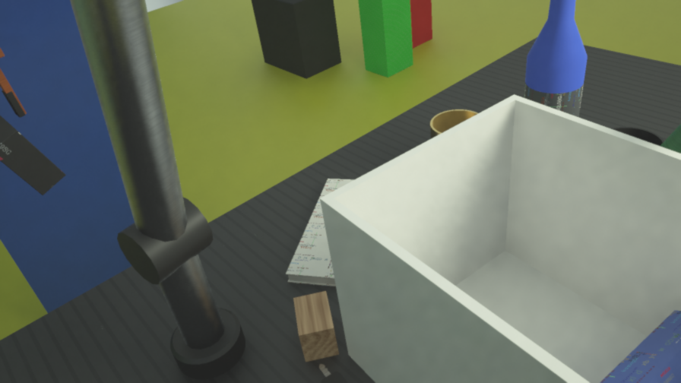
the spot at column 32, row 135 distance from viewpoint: 1507 millimetres
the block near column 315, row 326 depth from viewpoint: 595 millimetres
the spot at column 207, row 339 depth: 597 millimetres
